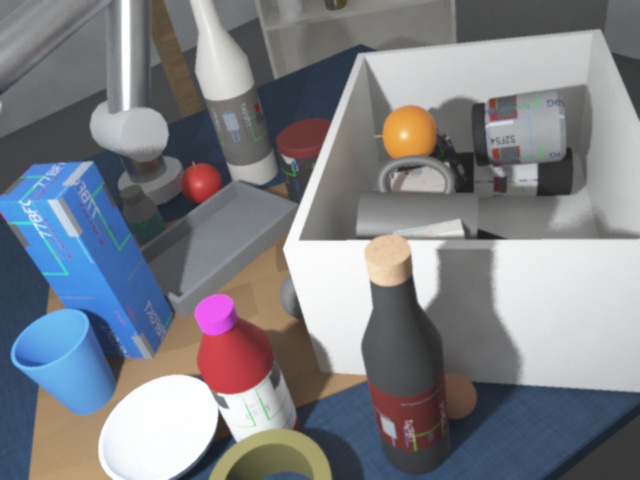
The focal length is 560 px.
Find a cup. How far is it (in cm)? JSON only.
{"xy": [74, 371], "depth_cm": 54.2}
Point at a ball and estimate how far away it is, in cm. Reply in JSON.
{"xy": [459, 396], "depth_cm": 48.5}
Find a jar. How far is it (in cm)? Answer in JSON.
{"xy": [519, 129], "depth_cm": 62.0}
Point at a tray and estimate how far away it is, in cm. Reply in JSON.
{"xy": [214, 242], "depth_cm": 77.3}
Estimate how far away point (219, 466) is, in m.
0.46
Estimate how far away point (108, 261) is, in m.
0.56
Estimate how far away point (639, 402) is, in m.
0.49
